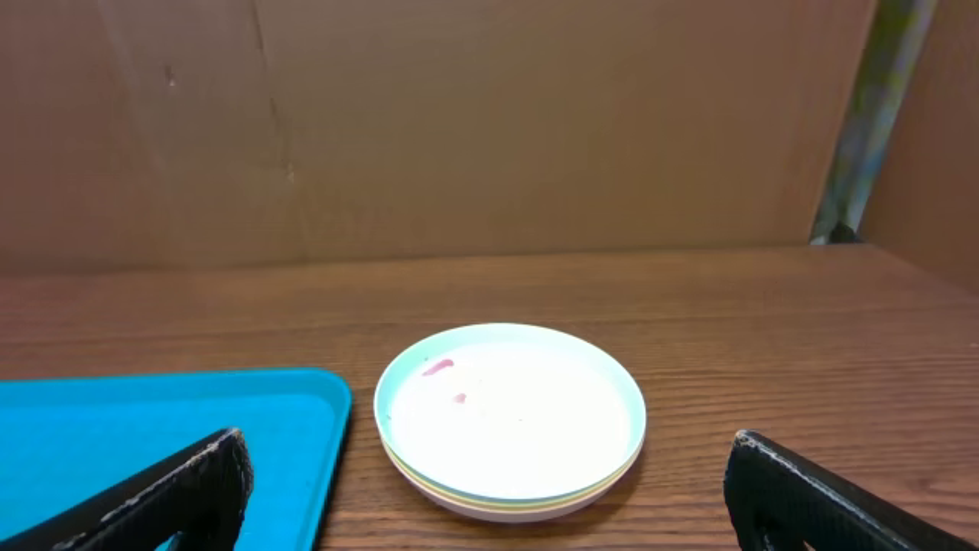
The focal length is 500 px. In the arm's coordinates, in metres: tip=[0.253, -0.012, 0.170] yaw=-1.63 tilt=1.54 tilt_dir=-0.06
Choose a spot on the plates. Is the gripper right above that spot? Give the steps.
Plates: pixel (513, 415)
Going straight down, the gripper lands: below the image
Gap right in the image ≈ 0.016 m
Gap up in the image ≈ 0.201 m
Image right, in the arm's axes = (cos(yaw), sin(yaw)) = (cos(-1.63), sin(-1.63)) = (-0.059, -0.998)
Image up, in the arm's axes = (-sin(yaw), cos(yaw)) = (0.998, -0.059)
Move = gap right · image right + gap up · image up = 0.016 · (-0.059, -0.998) + 0.201 · (0.998, -0.059) = (0.200, -0.028) m
New position = tip + move = (0.253, -0.012) + (0.200, -0.028) = (0.453, -0.040) m
Distance to move = √(0.200² + (-0.028)²) = 0.202 m
Lined up (within 0.02 m)? 0.202 ≥ 0.02, so no
